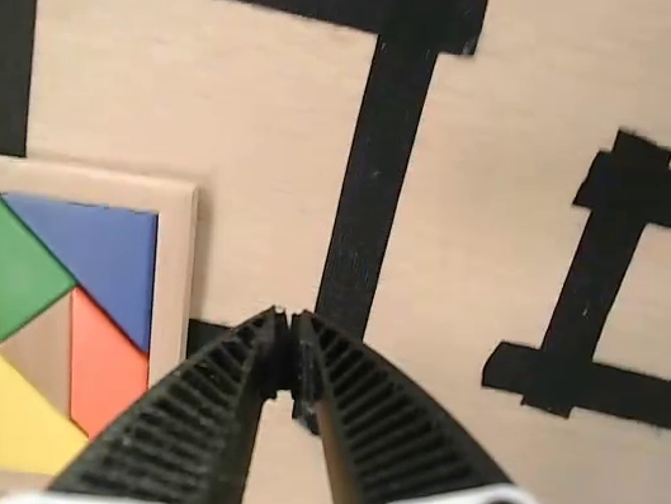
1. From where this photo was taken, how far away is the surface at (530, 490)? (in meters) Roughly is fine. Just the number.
0.22
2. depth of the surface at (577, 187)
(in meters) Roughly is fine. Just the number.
0.18
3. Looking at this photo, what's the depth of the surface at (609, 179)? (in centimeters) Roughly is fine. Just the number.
18
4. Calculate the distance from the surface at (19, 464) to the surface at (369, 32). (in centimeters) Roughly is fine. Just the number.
19
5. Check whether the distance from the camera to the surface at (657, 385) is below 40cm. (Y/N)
Y
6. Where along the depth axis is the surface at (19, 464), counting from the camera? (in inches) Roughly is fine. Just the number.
8
